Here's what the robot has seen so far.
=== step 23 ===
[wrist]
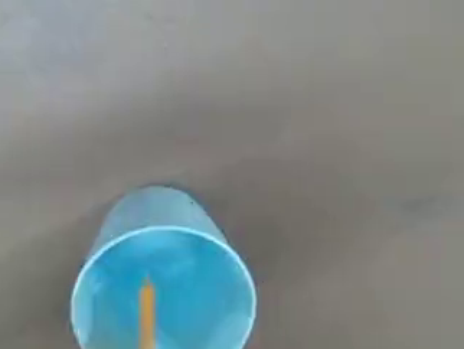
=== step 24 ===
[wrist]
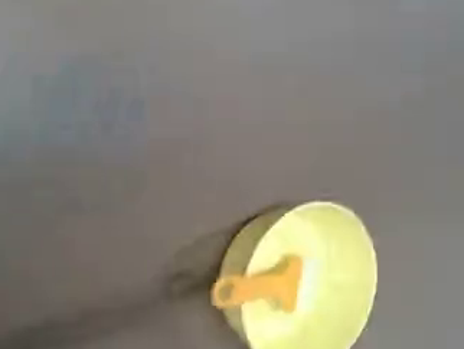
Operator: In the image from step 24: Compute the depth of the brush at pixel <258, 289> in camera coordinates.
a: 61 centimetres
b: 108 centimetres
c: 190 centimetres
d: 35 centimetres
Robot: d
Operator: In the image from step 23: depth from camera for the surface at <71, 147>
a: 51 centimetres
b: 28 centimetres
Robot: b
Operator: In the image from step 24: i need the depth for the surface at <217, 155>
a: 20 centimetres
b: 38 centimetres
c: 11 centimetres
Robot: b
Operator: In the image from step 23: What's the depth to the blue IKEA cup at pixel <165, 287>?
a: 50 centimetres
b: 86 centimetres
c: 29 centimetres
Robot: c
